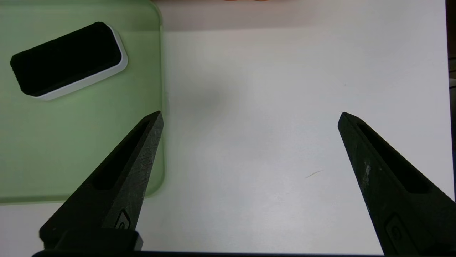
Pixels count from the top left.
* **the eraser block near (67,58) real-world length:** 133 mm
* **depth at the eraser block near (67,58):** 282 mm
